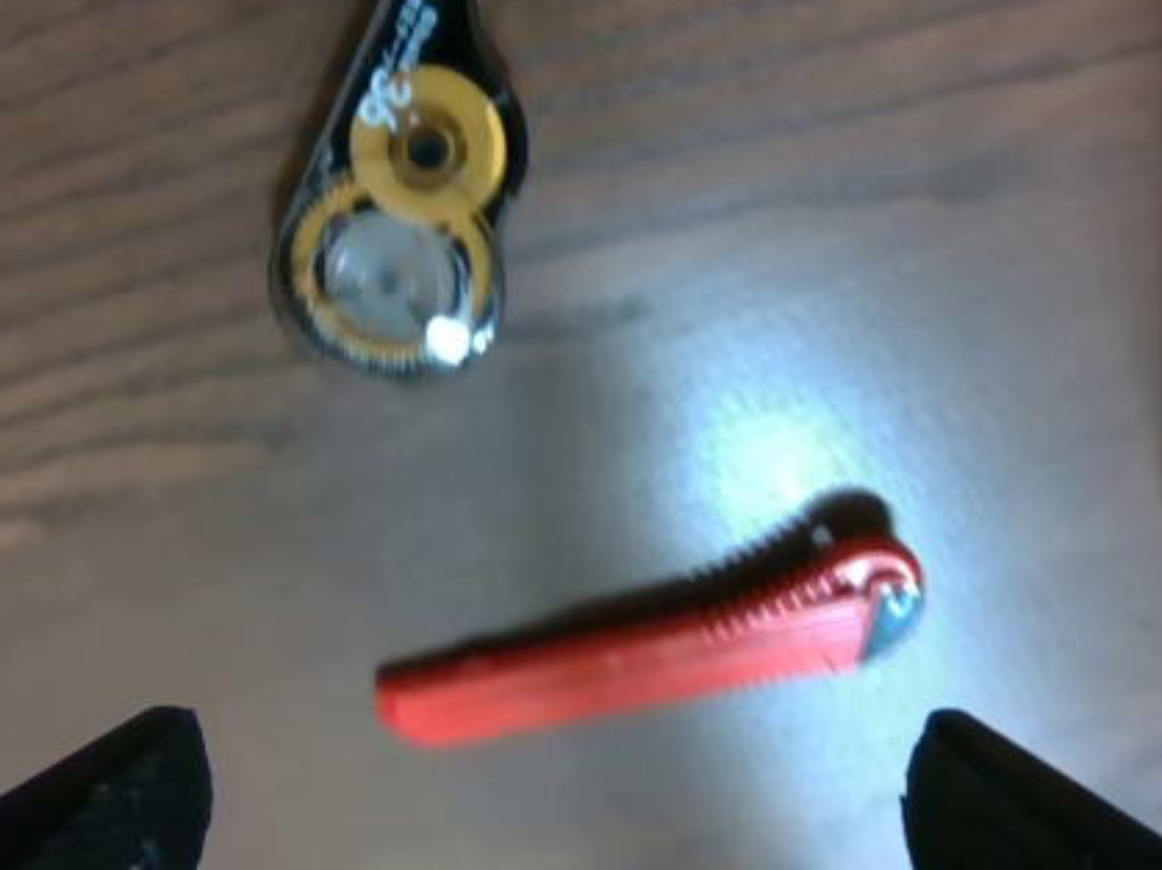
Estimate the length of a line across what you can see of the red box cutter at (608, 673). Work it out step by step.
Actual size ≈ 14.6 cm
Endpoints: (397, 733), (923, 584)
Apparent size = √((923 − 397)² + (733 − 584)²) = 547 px
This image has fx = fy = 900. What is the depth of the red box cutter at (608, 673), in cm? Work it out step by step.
Distance = focal length × actual size / apparent size = 900 × 14.6 / 547 = 24.0 cm
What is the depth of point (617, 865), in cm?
29.8
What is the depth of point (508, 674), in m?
0.24
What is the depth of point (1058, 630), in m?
0.26
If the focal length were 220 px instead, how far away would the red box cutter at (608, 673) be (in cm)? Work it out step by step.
Distance = focal length × actual size / apparent size = 220 × 14.6 / 547 = 5.9 cm
